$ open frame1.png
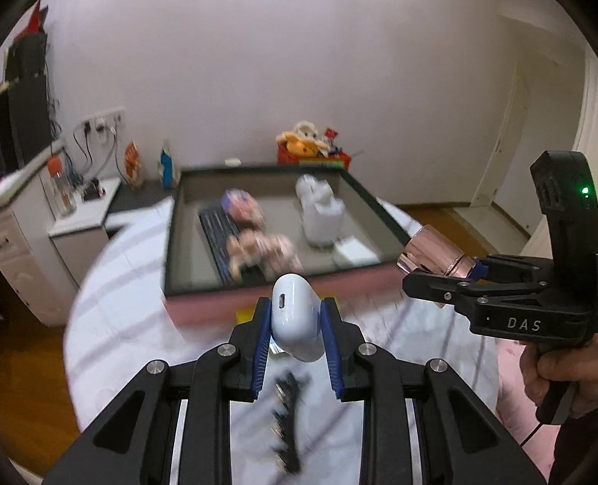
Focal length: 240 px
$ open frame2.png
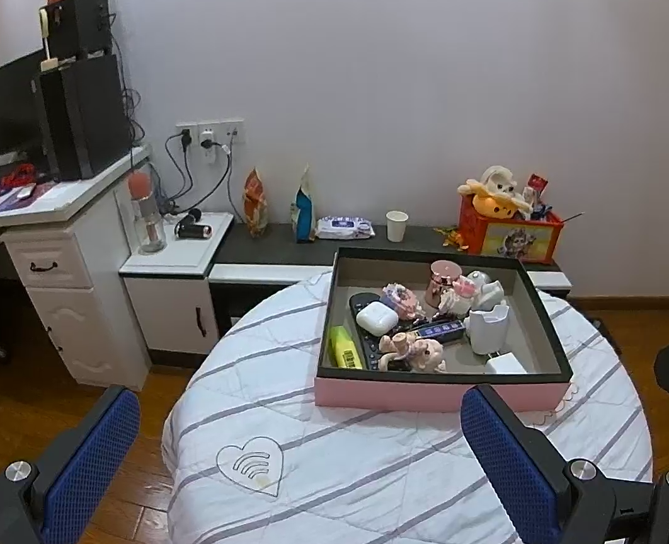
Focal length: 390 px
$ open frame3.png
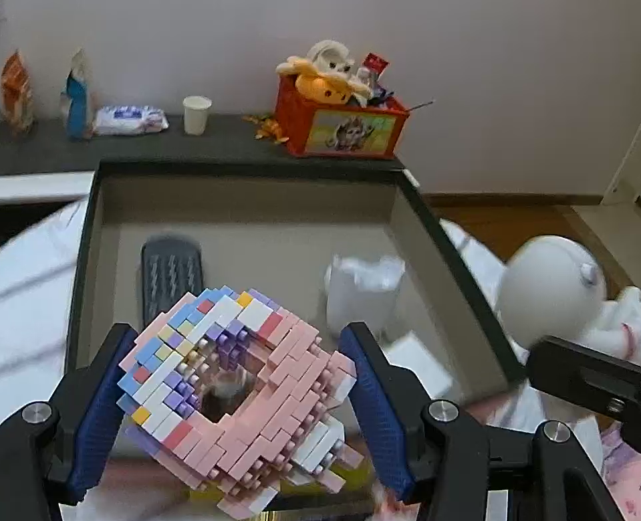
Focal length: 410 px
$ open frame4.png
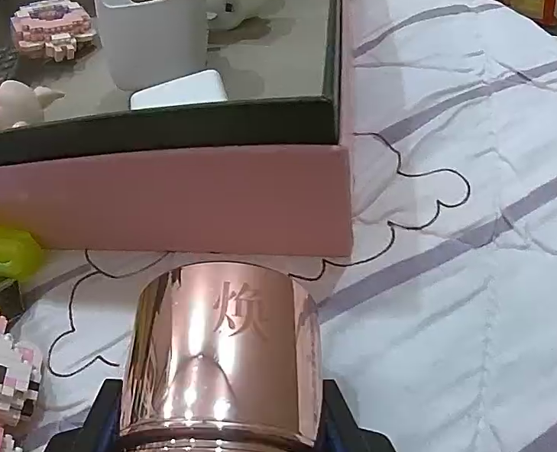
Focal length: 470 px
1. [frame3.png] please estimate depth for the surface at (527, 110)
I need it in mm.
About 1627 millimeters
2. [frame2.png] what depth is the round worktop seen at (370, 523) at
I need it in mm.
About 286 millimeters
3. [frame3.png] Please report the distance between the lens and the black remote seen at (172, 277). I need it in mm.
About 274 millimeters
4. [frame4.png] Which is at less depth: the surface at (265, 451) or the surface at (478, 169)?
The surface at (265, 451)
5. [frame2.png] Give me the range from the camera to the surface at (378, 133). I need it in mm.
About 1257 millimeters
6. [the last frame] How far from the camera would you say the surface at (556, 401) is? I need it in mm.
About 109 millimeters
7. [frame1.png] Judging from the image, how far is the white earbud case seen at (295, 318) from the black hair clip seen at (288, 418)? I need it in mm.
About 114 millimeters
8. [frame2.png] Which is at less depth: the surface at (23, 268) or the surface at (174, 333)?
The surface at (23, 268)
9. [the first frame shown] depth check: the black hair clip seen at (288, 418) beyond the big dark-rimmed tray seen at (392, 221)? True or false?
False
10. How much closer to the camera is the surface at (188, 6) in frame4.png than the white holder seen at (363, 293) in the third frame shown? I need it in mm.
83 millimeters
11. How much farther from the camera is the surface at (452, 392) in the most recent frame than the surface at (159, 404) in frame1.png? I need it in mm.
69 millimeters
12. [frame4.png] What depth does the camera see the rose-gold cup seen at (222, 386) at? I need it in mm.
About 85 millimeters
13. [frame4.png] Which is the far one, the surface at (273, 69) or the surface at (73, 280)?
The surface at (273, 69)
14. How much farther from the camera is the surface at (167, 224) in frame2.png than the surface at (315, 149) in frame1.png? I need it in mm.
291 millimeters
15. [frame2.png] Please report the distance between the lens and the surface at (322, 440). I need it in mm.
About 360 millimeters
